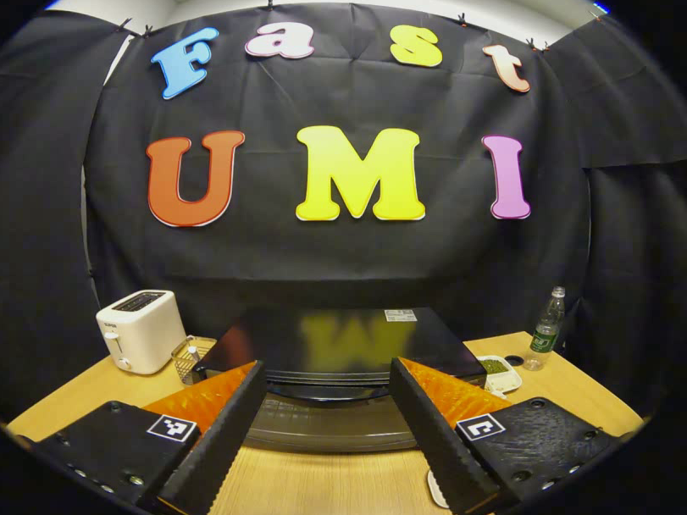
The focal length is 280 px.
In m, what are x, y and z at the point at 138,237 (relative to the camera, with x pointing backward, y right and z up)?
(-0.574, -0.552, 0.056)

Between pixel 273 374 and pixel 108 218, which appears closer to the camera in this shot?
pixel 273 374

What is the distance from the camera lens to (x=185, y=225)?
586 mm

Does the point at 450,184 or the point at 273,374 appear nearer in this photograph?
the point at 273,374

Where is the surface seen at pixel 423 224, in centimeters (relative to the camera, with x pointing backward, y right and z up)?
(-62.3, 19.3, 8.7)

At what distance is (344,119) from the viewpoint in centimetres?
59.8

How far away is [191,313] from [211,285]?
117 millimetres

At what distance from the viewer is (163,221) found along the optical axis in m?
0.58

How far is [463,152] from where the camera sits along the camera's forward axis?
623 mm

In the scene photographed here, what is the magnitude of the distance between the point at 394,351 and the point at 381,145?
54.0 centimetres

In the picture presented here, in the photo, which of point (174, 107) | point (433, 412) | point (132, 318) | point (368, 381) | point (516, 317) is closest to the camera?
point (433, 412)

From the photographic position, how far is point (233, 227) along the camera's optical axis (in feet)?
1.96

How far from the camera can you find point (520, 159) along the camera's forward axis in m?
0.62

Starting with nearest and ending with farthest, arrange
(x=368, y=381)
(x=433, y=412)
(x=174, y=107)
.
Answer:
(x=433, y=412), (x=368, y=381), (x=174, y=107)

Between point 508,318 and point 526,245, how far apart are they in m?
0.25

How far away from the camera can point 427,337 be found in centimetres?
29.8

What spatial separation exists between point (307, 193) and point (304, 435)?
1.773 feet

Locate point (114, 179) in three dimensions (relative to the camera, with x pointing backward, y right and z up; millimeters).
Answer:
(-528, -645, 243)

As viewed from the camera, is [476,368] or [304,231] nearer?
[476,368]

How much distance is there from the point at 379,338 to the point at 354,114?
597 mm

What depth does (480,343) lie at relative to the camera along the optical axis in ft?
1.81

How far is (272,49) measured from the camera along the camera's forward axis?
528mm

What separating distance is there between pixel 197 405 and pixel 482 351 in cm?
58.8
